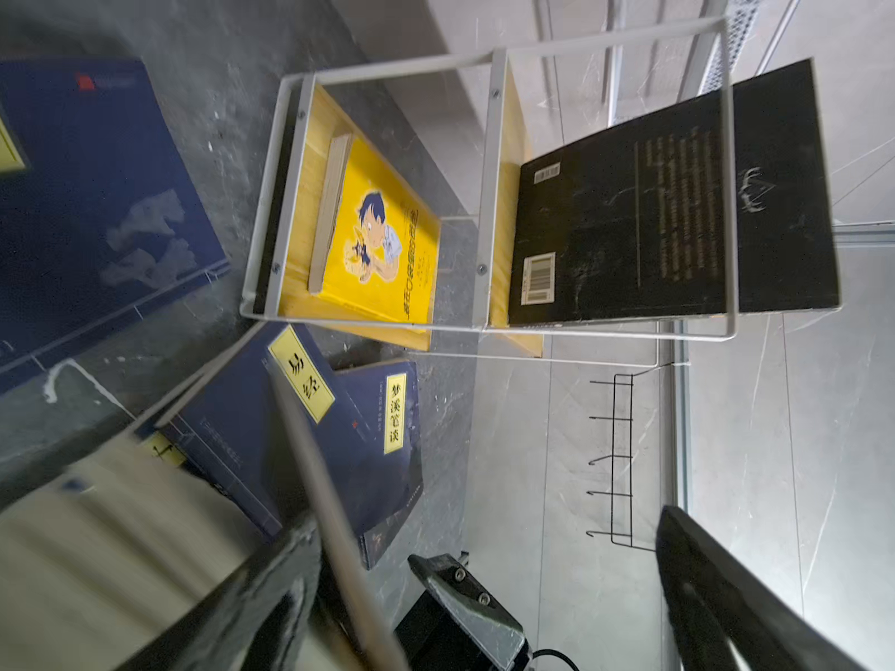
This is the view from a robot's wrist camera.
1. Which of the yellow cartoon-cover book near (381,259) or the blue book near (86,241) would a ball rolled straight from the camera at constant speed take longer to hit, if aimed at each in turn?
the yellow cartoon-cover book
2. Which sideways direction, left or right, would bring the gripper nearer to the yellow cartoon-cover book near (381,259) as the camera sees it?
left
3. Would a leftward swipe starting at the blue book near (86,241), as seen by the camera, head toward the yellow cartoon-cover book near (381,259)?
no
